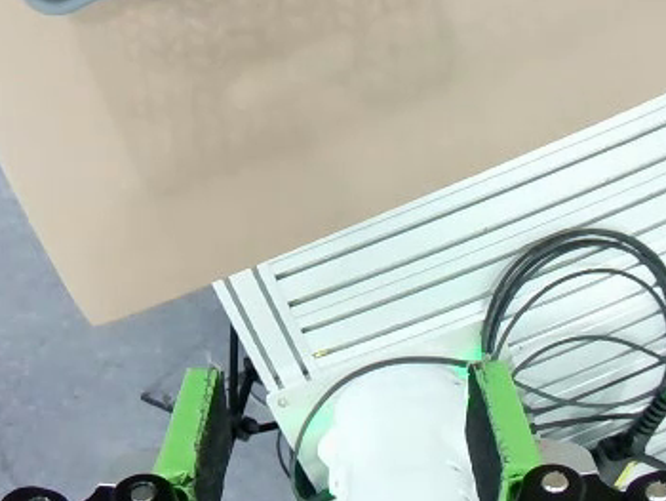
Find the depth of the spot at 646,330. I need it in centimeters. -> The distance from the camera to the spot at 646,330 is 63.7cm.
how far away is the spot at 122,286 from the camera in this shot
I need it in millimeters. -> Looking through the camera, the spot at 122,286 is about 492mm away.
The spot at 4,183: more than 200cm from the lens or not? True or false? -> false
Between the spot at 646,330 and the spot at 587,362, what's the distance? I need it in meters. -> Straight-line distance, the spot at 646,330 to the spot at 587,362: 0.068m.
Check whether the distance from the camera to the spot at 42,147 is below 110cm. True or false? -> true
